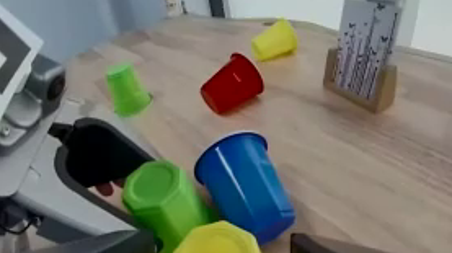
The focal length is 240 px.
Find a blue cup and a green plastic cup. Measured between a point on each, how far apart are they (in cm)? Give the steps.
Blue cup: at (235, 168), depth ≈ 19.1 cm
Green plastic cup: at (159, 195), depth ≈ 15.9 cm
Gap across the image ≈ 5.5 cm
Depth gap = 19.1 - 15.9 = 3.2 cm
Straight-line distance = √(gap across the image² + depth gap²) = √(5.5² + 3.2²) = 6.4 cm
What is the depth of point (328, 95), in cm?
35.2
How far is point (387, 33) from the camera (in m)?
0.264
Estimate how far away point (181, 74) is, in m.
0.520
